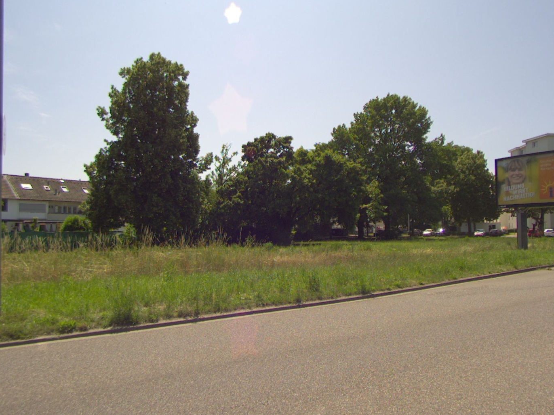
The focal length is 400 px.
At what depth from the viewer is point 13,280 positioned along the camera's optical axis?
8.40 meters

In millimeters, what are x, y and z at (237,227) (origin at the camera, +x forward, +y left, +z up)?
(46720, 4670, -2331)

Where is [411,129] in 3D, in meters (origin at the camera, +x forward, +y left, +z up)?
(58.09, -19.10, 10.69)

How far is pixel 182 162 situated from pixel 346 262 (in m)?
19.4

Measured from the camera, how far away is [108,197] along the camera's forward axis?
27176 mm

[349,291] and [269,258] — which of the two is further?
[269,258]

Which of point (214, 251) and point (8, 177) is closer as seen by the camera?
point (214, 251)

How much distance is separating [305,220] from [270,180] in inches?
390

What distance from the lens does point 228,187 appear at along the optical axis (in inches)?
1607

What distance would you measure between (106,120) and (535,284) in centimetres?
2896

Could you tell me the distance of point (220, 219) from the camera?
4350 cm

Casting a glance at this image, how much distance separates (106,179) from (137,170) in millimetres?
2203

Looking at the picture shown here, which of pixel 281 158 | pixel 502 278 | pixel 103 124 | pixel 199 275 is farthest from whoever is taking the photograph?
pixel 281 158

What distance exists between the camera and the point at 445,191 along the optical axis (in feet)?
220

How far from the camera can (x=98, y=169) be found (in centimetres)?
2727

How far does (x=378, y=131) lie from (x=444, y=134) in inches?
357

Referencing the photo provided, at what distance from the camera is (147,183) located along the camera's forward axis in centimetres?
2792

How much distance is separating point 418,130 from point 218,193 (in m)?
30.5

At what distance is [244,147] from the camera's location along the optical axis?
132 feet

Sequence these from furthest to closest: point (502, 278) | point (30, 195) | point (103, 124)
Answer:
point (30, 195) → point (103, 124) → point (502, 278)

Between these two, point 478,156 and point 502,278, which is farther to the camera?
point 478,156

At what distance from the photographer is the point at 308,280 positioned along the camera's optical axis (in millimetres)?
8441

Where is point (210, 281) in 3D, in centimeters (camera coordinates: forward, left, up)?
(851, 144, -153)
